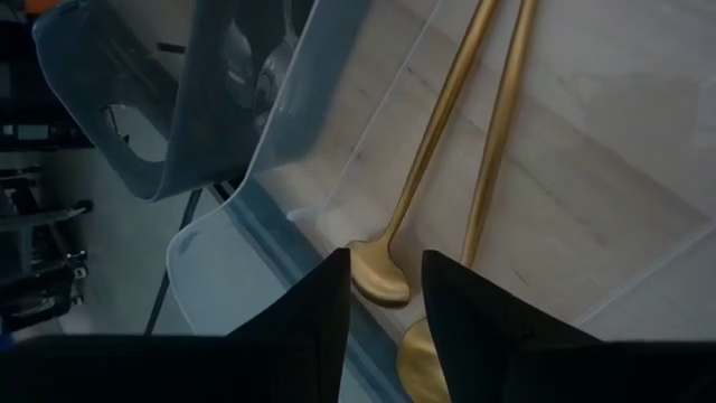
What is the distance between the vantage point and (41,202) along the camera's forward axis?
2998 mm

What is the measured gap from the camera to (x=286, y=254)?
0.638 feet

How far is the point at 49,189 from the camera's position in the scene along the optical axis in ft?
10.39

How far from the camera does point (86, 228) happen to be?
2.92 m

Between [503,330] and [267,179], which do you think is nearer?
[503,330]

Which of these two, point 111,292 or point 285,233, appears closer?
point 285,233

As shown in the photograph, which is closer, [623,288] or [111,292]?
[623,288]

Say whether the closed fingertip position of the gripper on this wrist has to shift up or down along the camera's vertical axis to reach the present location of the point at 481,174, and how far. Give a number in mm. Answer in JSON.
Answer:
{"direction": "up", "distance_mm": 31}

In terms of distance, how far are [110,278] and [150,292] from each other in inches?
27.08

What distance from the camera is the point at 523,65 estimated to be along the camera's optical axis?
4.97 inches

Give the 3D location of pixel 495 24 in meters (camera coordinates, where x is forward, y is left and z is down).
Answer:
(0.129, -0.048, -0.065)

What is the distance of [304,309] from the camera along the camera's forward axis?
0.07 metres

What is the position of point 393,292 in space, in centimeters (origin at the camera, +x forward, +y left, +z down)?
(16.1, -1.5, 3.9)

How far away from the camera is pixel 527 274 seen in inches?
5.42

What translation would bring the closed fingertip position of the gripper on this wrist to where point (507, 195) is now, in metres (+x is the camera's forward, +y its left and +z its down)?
(0.028, -0.046, -0.023)

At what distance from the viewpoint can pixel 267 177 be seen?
213mm

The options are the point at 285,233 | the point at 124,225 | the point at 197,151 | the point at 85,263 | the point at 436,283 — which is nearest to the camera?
the point at 436,283

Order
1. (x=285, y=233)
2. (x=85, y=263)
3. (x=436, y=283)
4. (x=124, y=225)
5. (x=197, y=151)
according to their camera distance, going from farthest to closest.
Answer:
(x=85, y=263), (x=124, y=225), (x=285, y=233), (x=197, y=151), (x=436, y=283)

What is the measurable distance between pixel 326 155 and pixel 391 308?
0.08m

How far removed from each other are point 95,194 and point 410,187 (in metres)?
3.21

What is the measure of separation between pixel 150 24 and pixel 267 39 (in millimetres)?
93

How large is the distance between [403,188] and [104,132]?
148 mm

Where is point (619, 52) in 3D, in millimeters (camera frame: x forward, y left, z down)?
(111, -80, -47)

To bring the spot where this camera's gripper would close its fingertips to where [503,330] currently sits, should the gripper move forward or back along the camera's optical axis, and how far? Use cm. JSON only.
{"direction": "back", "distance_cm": 4.9}

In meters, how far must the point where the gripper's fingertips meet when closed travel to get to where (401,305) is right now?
0.06

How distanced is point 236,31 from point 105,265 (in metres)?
3.31

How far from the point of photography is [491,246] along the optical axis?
0.14m
